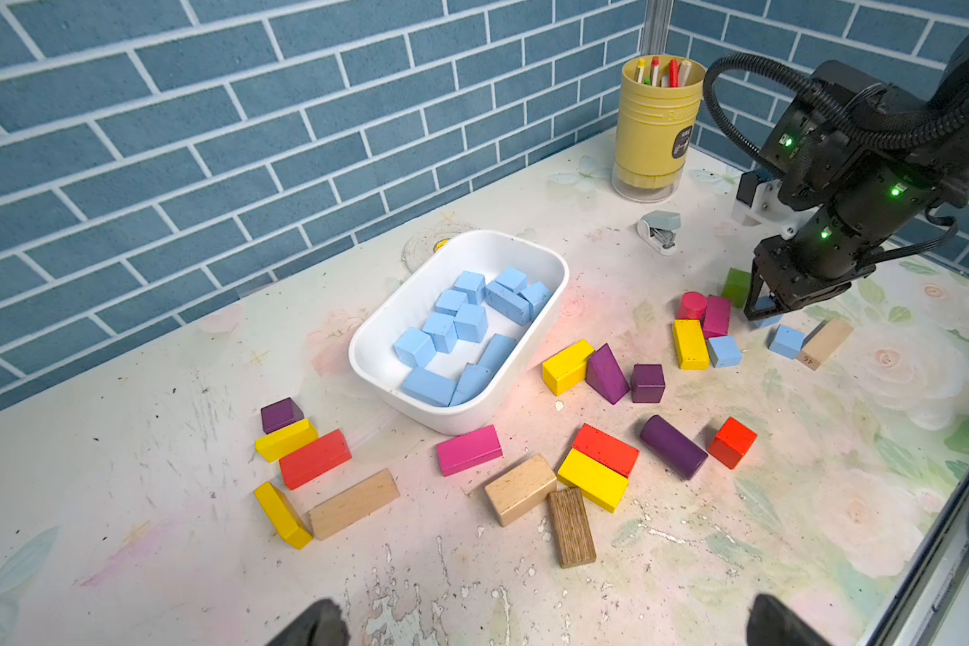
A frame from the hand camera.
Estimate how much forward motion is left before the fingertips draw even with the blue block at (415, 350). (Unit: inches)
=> 13.5 inches.
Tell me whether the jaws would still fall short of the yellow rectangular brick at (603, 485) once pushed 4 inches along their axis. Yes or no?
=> Yes.
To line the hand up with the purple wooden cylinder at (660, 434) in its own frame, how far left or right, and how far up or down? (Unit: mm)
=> 110 millimetres to the right; 139 millimetres down.
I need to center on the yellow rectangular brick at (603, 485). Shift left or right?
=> Right.
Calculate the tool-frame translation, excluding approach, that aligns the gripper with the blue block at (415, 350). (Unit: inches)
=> 5.4 inches to the left; 3.8 inches down.
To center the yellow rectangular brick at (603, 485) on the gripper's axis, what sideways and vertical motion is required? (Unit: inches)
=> 2.1 inches to the right; 6.6 inches down.
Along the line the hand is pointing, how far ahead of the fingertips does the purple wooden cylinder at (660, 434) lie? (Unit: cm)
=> 25.4 centimetres.
